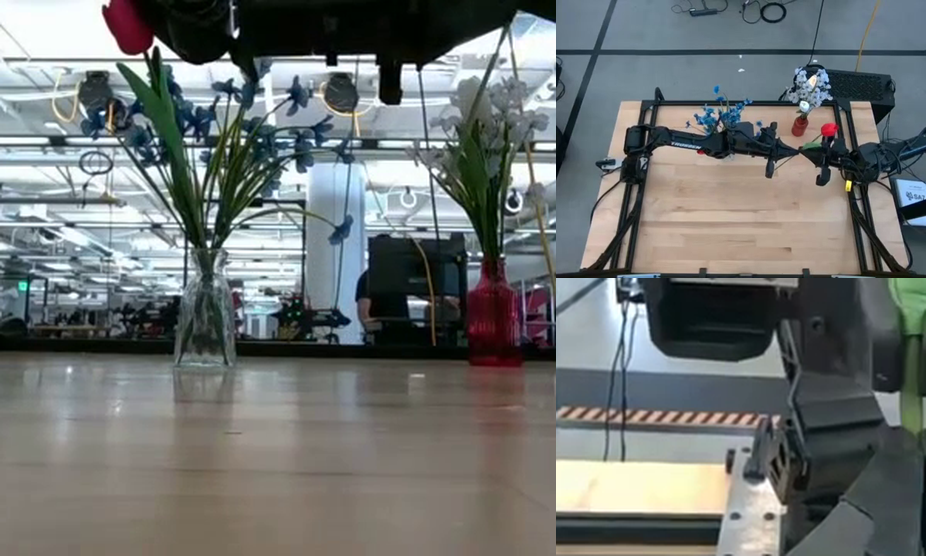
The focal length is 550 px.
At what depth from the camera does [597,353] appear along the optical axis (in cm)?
307.3

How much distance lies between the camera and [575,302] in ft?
12.41

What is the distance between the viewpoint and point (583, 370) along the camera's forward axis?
2.88 meters

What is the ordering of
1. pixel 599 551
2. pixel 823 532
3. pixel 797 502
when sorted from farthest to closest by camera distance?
pixel 599 551 > pixel 797 502 > pixel 823 532

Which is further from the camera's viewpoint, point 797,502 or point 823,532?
point 797,502

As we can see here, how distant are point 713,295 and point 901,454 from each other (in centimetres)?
11.1

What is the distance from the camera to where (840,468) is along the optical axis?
15.27 inches

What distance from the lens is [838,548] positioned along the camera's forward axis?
63 millimetres

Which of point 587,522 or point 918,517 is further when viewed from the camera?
point 587,522

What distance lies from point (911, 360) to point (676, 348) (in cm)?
9.5

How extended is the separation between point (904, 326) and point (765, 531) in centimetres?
39.7

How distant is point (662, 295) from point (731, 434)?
2.10m

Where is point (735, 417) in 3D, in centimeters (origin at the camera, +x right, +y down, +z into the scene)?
(-1.0, -0.2, 237.0)

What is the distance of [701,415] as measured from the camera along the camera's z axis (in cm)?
239.6

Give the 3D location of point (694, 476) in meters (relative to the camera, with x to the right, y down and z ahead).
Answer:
(-0.043, 0.060, 0.593)

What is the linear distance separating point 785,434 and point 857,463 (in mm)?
55

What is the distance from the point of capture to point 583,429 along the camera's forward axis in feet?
7.82

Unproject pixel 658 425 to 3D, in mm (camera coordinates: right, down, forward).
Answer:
(-311, 30, 2358)

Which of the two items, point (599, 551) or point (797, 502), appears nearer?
point (797, 502)

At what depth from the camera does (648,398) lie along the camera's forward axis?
2550 mm

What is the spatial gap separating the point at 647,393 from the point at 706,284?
7.978ft

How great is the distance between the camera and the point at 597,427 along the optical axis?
2.39 metres

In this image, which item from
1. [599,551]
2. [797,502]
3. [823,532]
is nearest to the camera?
[823,532]
